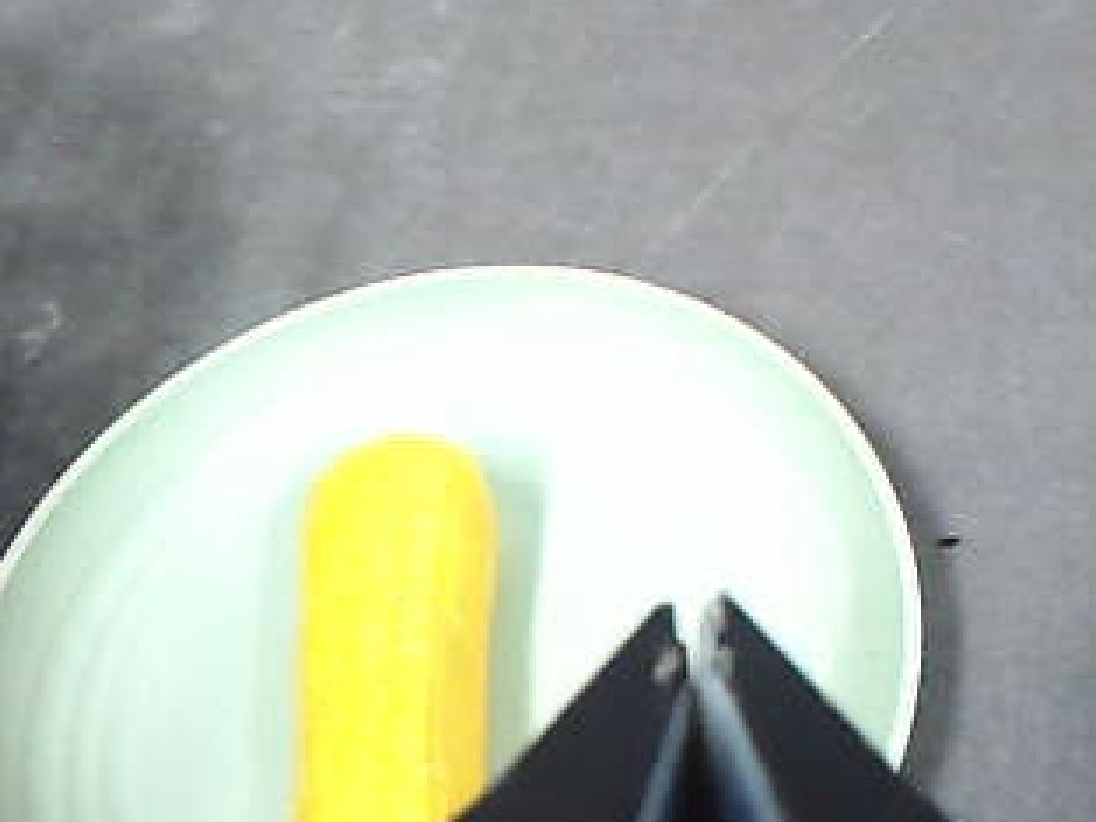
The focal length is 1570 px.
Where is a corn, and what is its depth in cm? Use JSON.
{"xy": [400, 676], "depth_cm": 30.3}
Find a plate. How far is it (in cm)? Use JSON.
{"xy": [141, 690], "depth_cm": 34.7}
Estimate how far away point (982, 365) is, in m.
0.390
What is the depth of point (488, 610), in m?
0.334
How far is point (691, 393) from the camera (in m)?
0.375
